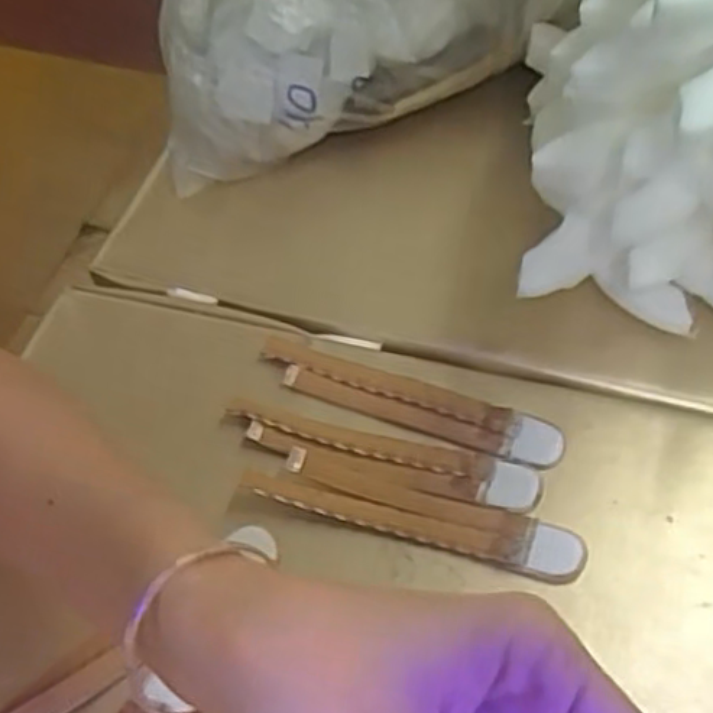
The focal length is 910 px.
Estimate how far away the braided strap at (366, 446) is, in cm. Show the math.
Opposite edges: (225, 416), (541, 494)
Physical size ~ 15.3 cm
Size in the image = sqrt((541 - 225)**2 + (494 - 416)**2) = 325 px
Depth = focal length * physical size / size in the image = 910 * 15.3 / 325 = 42.8 cm
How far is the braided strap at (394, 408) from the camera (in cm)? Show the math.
Opposite edges: (263, 357), (565, 452)
Physical size ~ 15.4 cm
Size in the image = sqrt((565 - 263)**2 + (452 - 357)**2) = 317 px
Depth = focal length * physical size / size in the image = 910 * 15.4 / 317 = 44.2 cm
